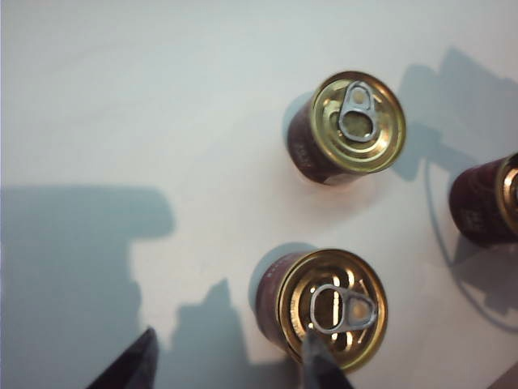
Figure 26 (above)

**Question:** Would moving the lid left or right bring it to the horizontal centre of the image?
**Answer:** left

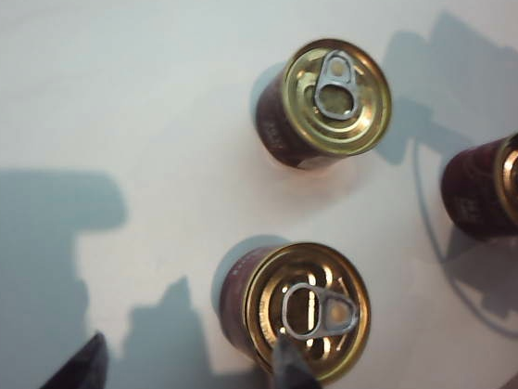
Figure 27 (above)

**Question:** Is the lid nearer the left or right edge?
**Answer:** right

